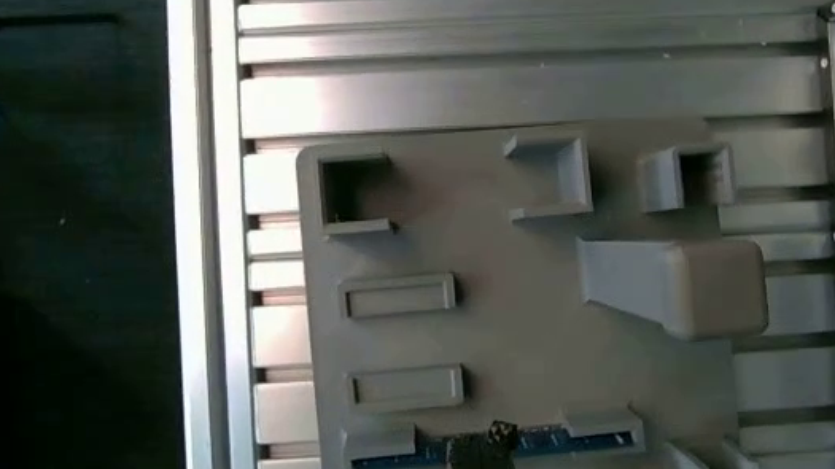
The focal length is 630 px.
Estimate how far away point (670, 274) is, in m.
0.192
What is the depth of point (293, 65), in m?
0.334
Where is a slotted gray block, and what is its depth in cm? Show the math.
Location: (676, 286)
Endpoints: (672, 242), (672, 334)
Size in pixels = 334 − 242 = 92 px
Real size ≈ 2.8 cm
Depth = focal length × real size / size in pixels = 630 × 2.8 / 92 = 19.2 cm
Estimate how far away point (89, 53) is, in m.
1.162
